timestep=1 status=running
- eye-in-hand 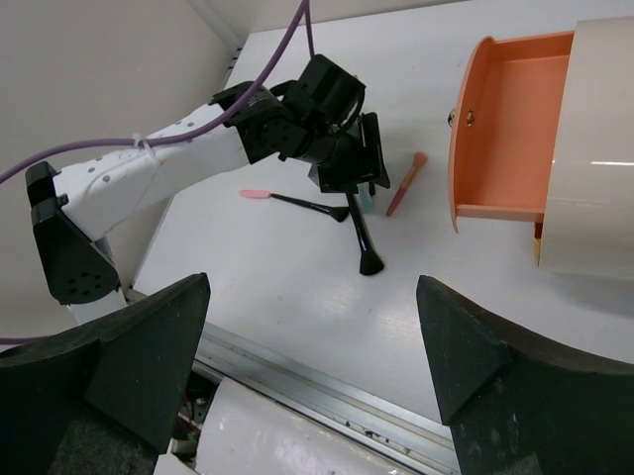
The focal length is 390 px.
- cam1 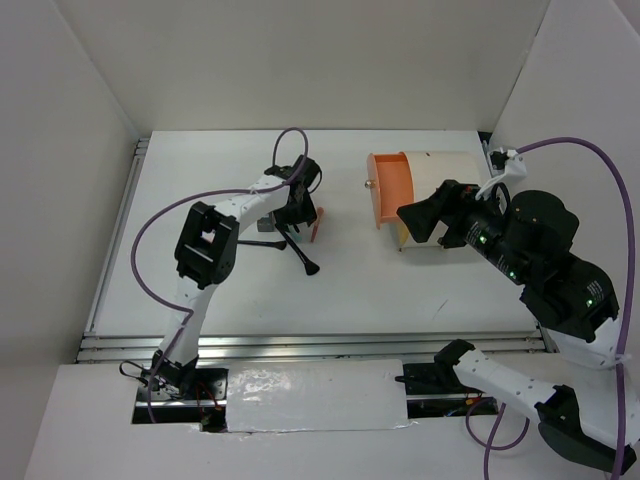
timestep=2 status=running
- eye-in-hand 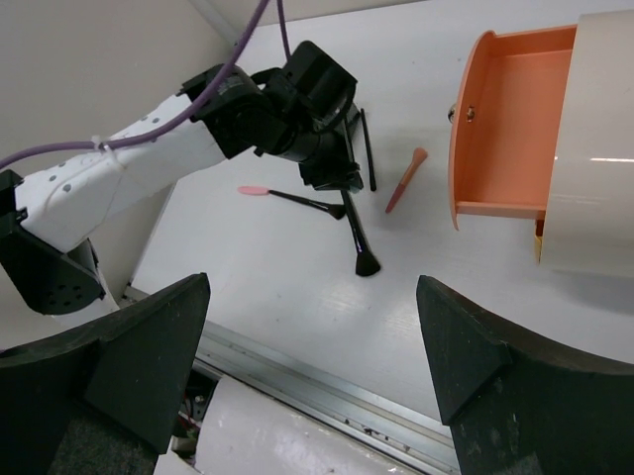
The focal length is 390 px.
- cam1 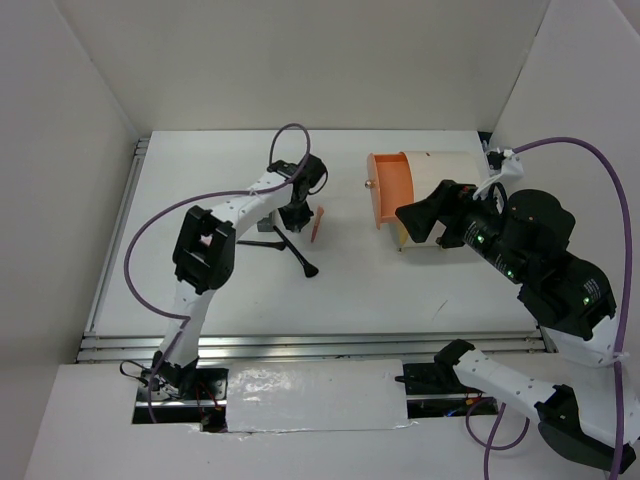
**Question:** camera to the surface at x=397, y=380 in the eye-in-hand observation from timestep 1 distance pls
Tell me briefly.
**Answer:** It's about 20.6 in away.

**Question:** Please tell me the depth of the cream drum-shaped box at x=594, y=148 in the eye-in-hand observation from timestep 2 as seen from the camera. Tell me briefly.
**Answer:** It's about 10.9 in away.

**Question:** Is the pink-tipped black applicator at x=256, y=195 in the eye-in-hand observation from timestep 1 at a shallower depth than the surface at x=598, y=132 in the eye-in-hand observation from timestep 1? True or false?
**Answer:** false

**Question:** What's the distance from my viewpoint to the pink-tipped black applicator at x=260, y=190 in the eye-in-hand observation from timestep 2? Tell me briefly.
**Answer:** It's 29.8 in away.

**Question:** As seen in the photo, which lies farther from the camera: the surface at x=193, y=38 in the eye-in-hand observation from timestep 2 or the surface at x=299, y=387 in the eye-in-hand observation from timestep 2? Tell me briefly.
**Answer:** It would be the surface at x=193, y=38 in the eye-in-hand observation from timestep 2.

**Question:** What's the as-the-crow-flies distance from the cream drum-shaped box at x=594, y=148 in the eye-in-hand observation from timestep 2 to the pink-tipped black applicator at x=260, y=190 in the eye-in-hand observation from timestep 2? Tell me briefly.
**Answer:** It's about 22.8 in.

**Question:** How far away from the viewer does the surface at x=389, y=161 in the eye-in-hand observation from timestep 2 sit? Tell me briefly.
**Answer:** It's 25.3 in away.

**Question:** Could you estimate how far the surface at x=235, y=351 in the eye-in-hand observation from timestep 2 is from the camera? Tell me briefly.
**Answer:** Its depth is about 26.1 in.

